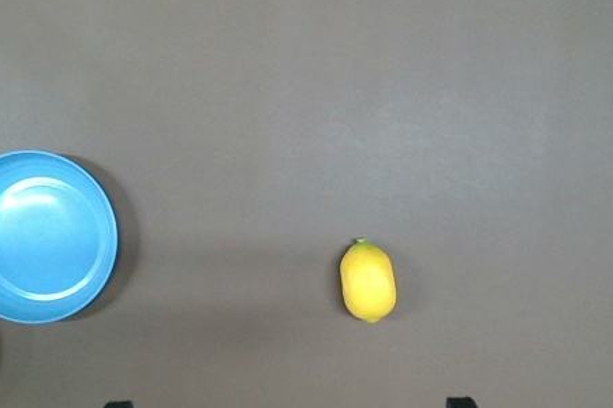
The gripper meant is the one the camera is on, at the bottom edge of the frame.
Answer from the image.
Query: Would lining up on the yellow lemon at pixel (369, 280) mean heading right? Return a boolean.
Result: true
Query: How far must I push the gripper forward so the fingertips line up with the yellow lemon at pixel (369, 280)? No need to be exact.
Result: It's 0.39 m.
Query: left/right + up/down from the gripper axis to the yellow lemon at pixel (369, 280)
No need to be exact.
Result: It's 0.06 m to the right and 0.06 m down.
